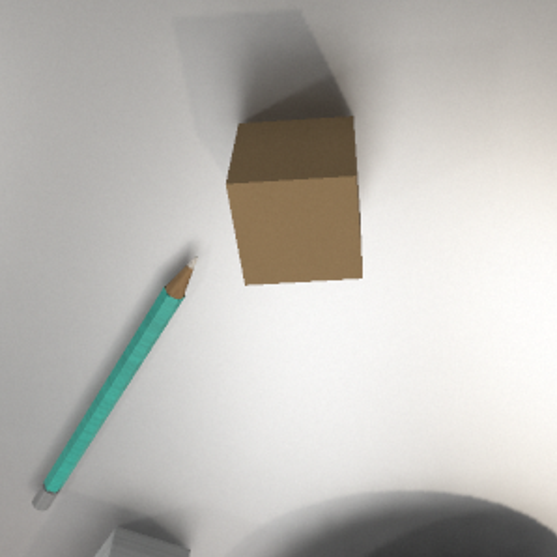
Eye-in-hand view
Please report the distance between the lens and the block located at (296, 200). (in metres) I'd say 0.200 m.
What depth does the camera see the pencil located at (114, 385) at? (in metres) Estimated at 0.282 m.
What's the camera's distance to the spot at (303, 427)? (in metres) Roughly 0.301 m from the viewpoint.
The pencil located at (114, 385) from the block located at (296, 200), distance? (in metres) 0.117 m
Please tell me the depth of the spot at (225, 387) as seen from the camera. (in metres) I'd say 0.290 m.
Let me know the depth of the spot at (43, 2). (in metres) Estimated at 0.206 m.
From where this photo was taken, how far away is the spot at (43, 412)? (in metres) 0.303 m from the camera.
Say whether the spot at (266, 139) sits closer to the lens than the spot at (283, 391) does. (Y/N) Y.
